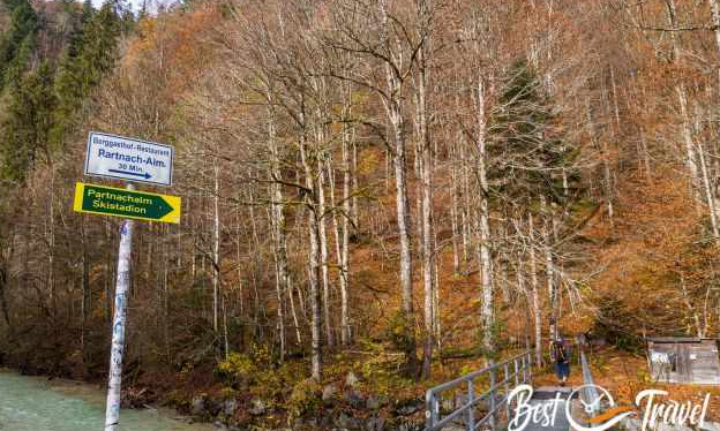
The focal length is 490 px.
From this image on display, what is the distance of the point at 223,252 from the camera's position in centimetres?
2923

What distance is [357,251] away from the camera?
104 ft

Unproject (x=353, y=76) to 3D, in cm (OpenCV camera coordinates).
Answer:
(-21, -465, 1642)

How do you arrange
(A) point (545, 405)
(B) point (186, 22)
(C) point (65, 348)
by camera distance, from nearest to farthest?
1. (A) point (545, 405)
2. (C) point (65, 348)
3. (B) point (186, 22)

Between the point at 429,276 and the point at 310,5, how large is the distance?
9.12 m

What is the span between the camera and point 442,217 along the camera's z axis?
31.9m

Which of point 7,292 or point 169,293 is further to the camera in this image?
point 7,292

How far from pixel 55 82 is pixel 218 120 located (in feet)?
117

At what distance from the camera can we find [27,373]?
25.4 m

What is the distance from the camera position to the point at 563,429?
909cm

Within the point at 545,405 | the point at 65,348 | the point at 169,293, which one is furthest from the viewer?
the point at 65,348

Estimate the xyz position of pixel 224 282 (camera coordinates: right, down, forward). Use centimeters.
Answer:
(-639, 318, 2312)

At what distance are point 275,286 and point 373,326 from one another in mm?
7071

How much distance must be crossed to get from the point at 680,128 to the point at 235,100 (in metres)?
16.1

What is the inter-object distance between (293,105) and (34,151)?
98.5 ft

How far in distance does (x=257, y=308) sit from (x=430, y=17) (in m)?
12.7

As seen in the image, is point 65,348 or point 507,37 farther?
point 65,348

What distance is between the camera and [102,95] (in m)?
26.1

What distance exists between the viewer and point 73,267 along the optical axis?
27702mm

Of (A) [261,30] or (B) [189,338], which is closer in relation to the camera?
(A) [261,30]

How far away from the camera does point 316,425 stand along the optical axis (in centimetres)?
1384

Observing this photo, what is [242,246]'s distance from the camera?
2819cm

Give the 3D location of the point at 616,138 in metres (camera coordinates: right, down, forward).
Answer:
(18.30, -5.47, 34.97)
